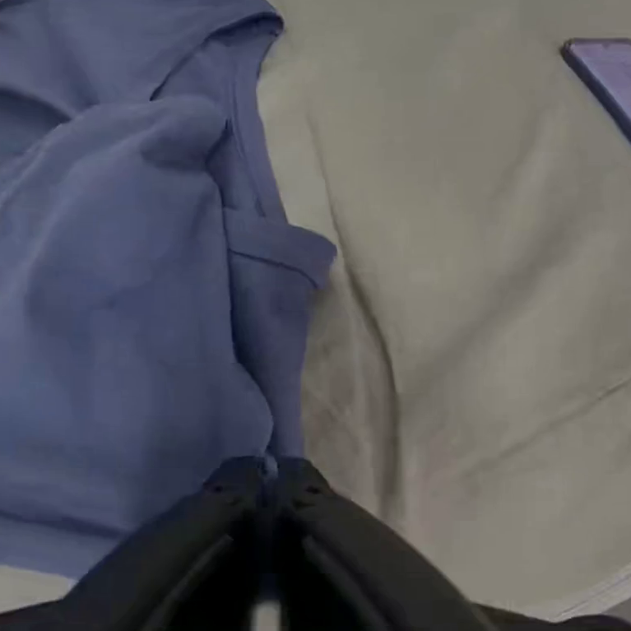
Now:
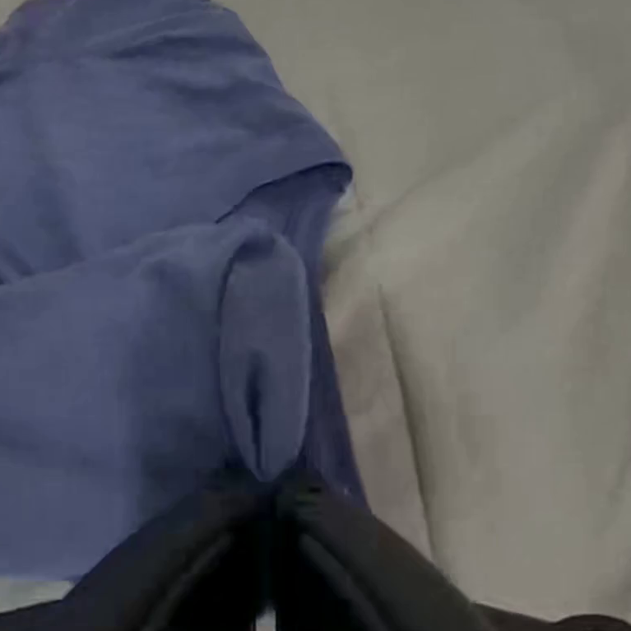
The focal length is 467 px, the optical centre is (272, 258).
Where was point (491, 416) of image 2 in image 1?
[384, 151]
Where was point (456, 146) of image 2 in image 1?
[367, 10]
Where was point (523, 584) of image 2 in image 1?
[420, 260]
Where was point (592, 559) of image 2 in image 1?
[482, 249]
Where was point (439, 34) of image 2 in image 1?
out of view
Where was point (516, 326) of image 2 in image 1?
[405, 102]
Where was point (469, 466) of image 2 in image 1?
[367, 178]
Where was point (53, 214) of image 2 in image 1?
[71, 64]
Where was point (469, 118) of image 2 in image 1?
out of view
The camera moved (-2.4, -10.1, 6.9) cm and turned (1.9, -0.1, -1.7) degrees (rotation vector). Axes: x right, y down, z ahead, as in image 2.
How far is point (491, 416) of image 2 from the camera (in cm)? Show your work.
Match in image 1: (384, 151)
Lens distortion: too large to triangulate
Estimated depth: about 15.2 cm
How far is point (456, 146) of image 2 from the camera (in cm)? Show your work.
Match in image 1: (367, 10)
Lens distortion: too large to triangulate
Estimated depth: about 22.3 cm
